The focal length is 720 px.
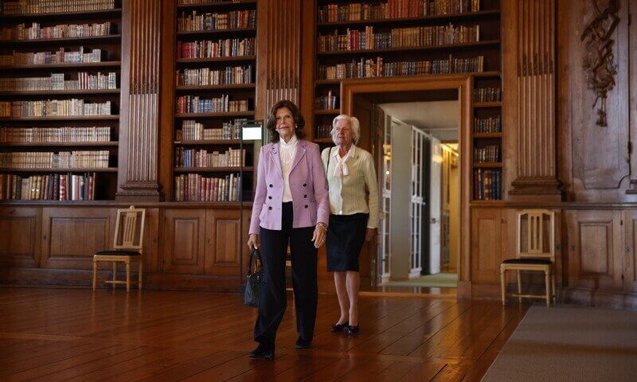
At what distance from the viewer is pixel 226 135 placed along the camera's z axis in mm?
8219

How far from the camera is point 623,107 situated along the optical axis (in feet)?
22.3

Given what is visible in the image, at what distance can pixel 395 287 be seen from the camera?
8.44 meters

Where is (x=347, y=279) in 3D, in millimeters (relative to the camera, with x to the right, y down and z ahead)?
(184, 563, 4582)

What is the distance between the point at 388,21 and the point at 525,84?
1639mm

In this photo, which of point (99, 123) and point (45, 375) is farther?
point (99, 123)

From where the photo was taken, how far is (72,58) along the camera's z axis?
28.5 feet

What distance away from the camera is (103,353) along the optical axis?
369 cm

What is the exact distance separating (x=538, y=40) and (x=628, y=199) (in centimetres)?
180

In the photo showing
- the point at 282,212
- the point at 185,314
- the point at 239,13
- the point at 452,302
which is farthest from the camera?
the point at 239,13

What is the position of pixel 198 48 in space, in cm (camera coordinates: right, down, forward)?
(-139, -164, 836)

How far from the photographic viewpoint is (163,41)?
8.34m

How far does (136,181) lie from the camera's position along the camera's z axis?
824cm

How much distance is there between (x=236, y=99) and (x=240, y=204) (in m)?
1.43

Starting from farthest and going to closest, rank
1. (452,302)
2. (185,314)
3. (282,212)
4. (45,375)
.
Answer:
(452,302) > (185,314) > (282,212) > (45,375)

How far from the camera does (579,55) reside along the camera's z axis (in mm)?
7121

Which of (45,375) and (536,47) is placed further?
(536,47)

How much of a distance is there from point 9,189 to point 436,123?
21.3ft

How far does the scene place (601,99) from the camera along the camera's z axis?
22.7 ft

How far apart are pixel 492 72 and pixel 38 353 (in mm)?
5362

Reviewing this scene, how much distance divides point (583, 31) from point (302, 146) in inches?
174

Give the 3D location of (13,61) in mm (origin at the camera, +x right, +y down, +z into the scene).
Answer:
(-3705, -1574, 8789)

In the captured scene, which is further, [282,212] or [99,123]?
[99,123]
